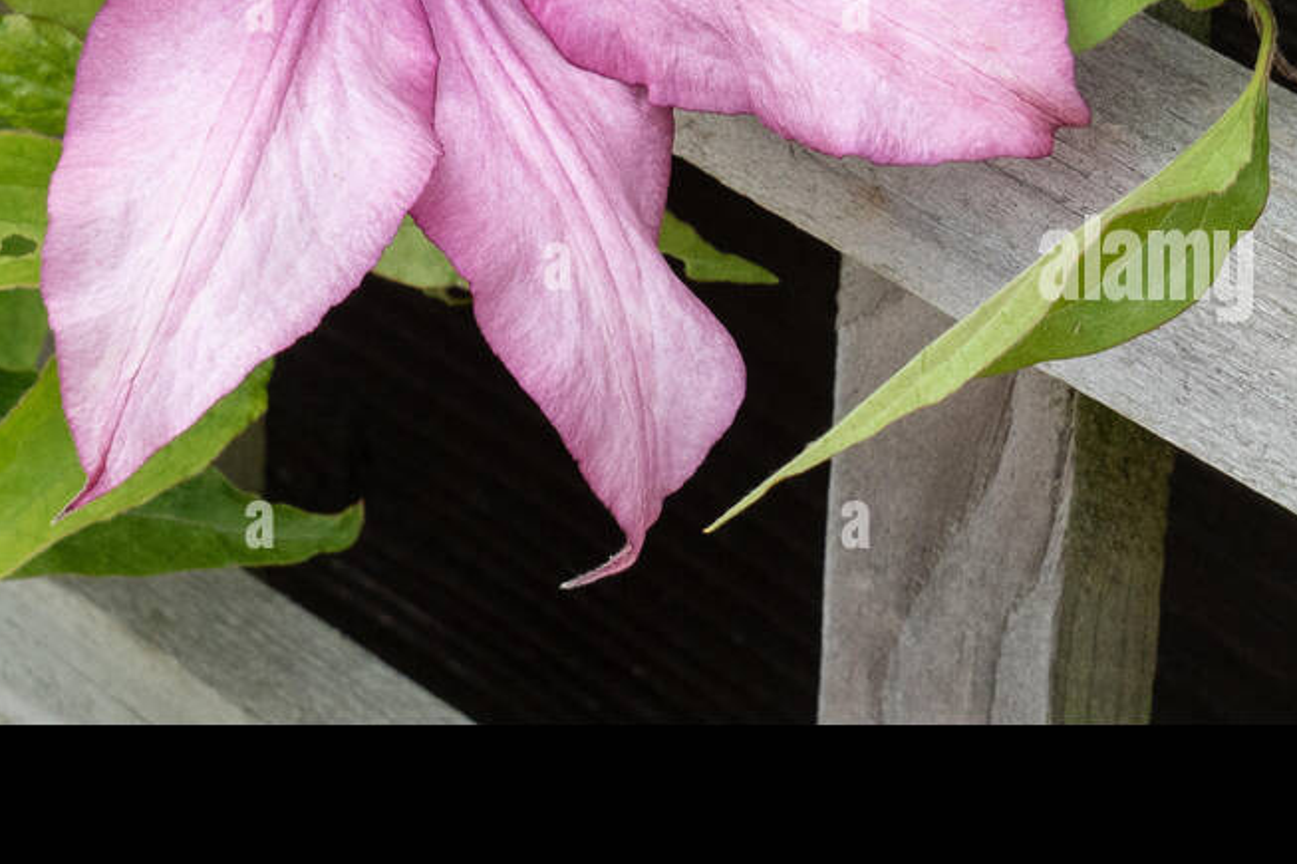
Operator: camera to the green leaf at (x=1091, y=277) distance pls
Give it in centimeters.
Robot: roughly 34.0 centimetres
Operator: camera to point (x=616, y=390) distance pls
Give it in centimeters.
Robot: roughly 37.3 centimetres
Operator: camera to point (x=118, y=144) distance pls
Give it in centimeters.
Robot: roughly 37.1 centimetres
